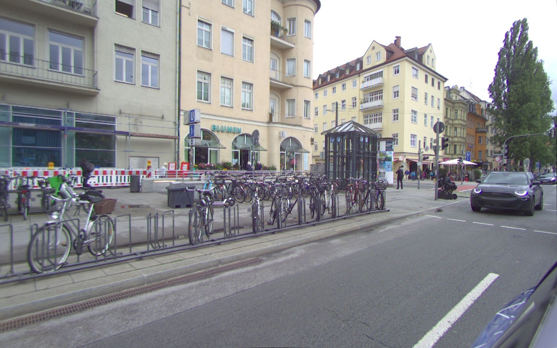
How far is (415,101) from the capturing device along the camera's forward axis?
44.8 meters

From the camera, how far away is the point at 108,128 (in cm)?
1723

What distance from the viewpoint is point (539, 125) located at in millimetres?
54108

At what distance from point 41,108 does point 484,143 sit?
7975cm

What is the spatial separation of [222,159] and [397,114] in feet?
106

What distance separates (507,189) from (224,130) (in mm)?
17751

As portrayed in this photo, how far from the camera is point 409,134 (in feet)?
143

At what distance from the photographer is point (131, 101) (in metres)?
18.2

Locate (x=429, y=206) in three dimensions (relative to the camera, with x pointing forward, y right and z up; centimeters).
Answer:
(1184, 636, -140)

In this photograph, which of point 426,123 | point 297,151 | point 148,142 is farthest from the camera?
point 426,123

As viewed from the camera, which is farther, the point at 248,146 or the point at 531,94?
the point at 531,94

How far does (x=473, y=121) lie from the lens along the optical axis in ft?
213

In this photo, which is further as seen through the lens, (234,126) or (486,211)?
(234,126)

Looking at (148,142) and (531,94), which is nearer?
(148,142)

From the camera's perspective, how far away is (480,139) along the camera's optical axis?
219 ft

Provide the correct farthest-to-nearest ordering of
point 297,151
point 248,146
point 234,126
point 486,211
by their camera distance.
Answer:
point 297,151 > point 248,146 > point 234,126 > point 486,211

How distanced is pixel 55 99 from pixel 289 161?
21.9 meters

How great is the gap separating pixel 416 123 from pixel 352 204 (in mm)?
41207

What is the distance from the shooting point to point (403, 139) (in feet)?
142

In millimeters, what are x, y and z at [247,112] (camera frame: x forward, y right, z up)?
(23981, -2310, 4666)

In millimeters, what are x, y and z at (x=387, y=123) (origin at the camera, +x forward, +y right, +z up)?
(45565, 17758, 7267)

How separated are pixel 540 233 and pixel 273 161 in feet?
64.6

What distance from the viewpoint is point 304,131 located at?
27.7m
